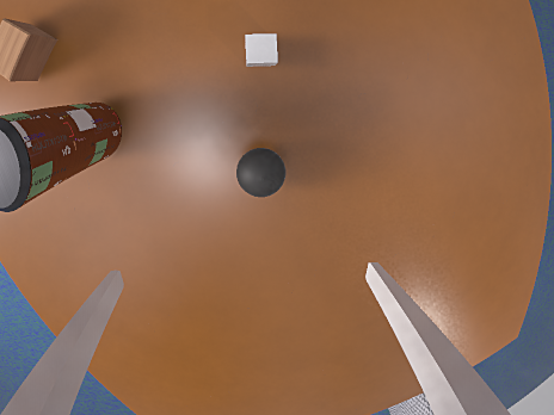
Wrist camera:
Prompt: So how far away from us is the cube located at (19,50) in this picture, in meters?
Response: 0.143

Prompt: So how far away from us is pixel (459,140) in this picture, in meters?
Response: 0.262

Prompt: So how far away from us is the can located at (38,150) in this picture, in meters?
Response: 0.110

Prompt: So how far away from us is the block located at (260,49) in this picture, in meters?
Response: 0.194

